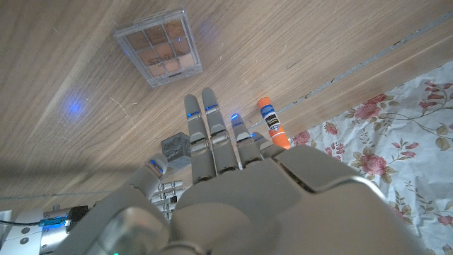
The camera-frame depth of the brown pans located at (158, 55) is 18.0 cm.
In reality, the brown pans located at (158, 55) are 5.5 cm wide.
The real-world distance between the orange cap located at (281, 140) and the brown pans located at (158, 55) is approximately 23.1 cm.
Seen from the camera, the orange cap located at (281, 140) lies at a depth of 29.0 cm.
